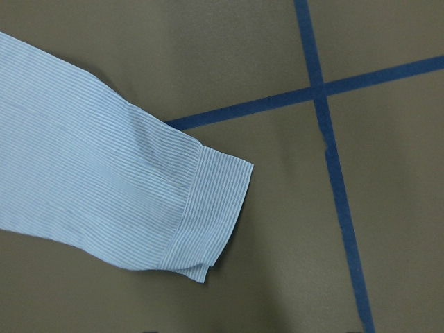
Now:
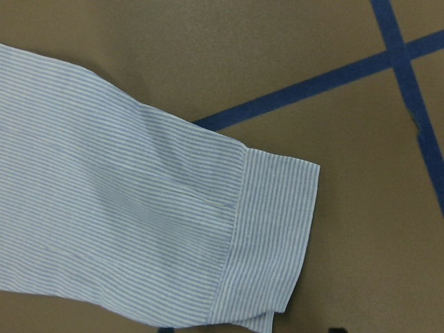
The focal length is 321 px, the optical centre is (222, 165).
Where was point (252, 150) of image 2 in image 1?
[206, 148]
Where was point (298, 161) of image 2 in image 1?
[238, 159]
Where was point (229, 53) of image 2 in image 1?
[197, 74]
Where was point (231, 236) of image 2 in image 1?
[183, 208]
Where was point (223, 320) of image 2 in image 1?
[169, 267]
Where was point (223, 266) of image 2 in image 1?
[175, 229]
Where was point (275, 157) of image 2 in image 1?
[222, 154]
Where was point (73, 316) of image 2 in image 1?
[61, 256]
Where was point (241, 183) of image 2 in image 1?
[195, 171]
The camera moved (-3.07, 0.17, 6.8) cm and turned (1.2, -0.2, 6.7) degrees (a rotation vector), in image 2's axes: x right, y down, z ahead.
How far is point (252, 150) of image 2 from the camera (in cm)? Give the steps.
Same point in image 1: (206, 148)
Lens distortion: small
Without the rotation = (206, 148) rotated by (-1.2, 0.2, -6.7) degrees = (206, 157)
Shift in x = 206 - 252 = -46 px
Pixels from centre = 206 - 222 = -16 px
Depth = (focal length * move right - pixels from centre * move ahead) / shift = (321 * (-3.07) - (-16) * 6.8) / (-46) = (-985.47 - (-108.8)) / (-46) = -876.67 / (-46) = 19.1 cm
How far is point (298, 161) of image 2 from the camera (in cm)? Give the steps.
Same point in image 1: (238, 159)
Lens distortion: small
Without the rotation = (238, 159) rotated by (-1.2, 0.2, -6.7) degrees = (239, 164)
Shift in x = 239 - 298 = -59 px
Pixels from centre = 239 - 222 = 17 px
Depth = (focal length * move right - pixels from centre * move ahead) / shift = (321 * (-3.07) - 17 * 6.8) / (-59) = (-985.47 - 115.6) / (-59) = -1101.07 / (-59) = 18.7 cm
